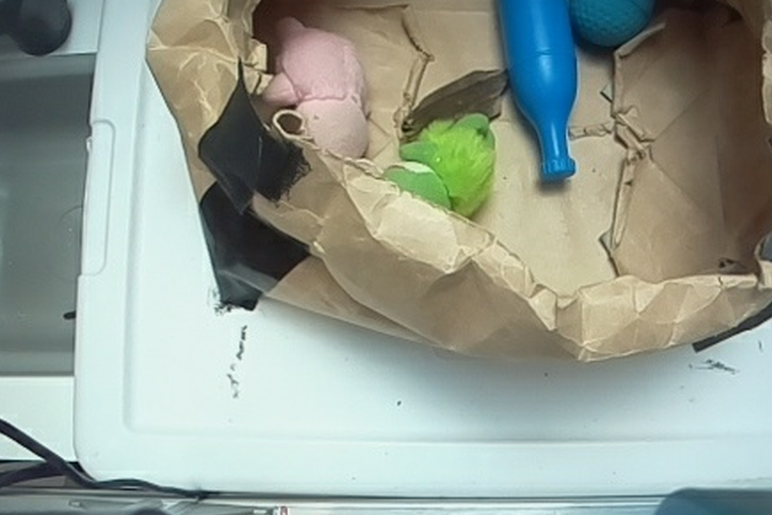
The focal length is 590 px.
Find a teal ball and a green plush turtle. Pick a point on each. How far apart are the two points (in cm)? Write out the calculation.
Teal ball: at (611, 2), depth ≈ 26.7 cm
Green plush turtle: at (456, 158), depth ≈ 25.8 cm
Gap across the image ≈ 10.8 cm
Depth gap = 26.7 − 25.8 = 0.9 cm
Total distance = √(gap across the image² + depth gap²) = √(10.8² + 0.9²) = 10.8 cm
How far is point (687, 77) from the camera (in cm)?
29.2
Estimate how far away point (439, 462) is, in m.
0.28
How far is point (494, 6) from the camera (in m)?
0.30
